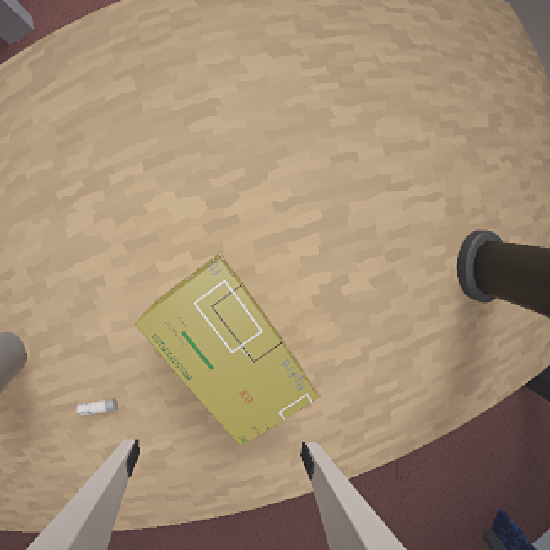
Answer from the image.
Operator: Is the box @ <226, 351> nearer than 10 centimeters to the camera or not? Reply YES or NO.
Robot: NO.
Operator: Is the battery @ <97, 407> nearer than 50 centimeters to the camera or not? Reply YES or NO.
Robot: YES.
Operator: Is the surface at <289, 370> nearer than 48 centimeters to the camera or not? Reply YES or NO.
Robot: YES.
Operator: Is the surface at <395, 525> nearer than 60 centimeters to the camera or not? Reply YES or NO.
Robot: NO.
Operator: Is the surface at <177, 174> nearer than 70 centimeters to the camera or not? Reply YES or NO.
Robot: YES.
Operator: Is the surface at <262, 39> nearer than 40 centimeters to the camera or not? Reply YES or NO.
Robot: YES.
